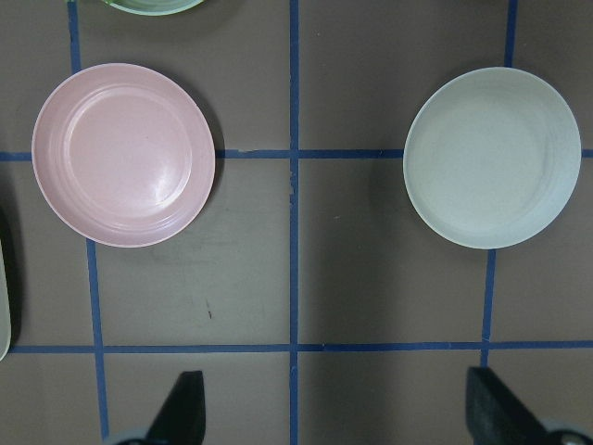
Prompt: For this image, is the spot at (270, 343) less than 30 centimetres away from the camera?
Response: No

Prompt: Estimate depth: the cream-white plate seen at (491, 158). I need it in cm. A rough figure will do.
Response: 50 centimetres

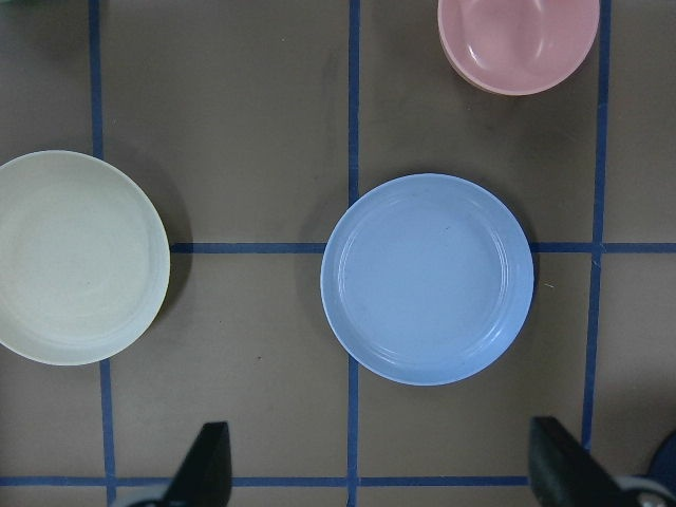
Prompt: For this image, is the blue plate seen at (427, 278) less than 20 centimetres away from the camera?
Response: No

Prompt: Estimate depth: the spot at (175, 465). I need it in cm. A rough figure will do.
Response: 50 centimetres

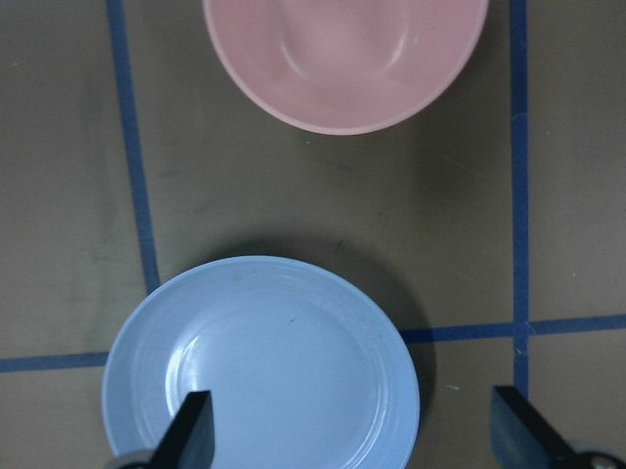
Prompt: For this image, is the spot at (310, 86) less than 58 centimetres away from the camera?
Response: Yes

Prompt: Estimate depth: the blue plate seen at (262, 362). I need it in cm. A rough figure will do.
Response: 30 centimetres

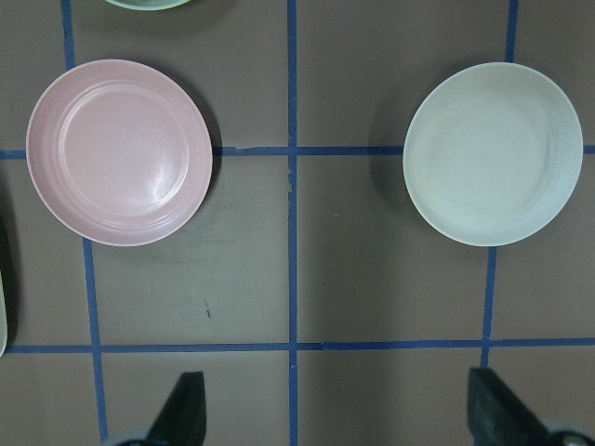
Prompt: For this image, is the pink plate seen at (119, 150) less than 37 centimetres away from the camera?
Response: No

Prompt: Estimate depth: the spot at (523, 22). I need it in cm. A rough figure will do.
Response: 48 centimetres

